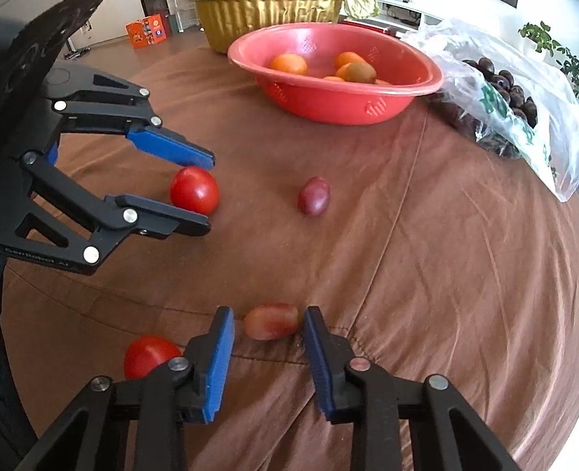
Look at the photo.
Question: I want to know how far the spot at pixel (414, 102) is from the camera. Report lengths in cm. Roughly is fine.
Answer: Approx. 25 centimetres.

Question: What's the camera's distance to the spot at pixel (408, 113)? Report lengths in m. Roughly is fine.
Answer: Approx. 0.23 metres.

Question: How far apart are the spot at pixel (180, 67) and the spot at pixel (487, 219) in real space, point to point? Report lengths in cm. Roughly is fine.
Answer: Approx. 41 centimetres.

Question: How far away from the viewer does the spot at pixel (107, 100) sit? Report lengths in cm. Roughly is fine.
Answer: Approx. 12 centimetres.

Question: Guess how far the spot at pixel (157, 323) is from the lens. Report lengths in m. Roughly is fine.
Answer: Approx. 0.13 metres.

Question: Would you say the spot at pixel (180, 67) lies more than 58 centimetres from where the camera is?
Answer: No.

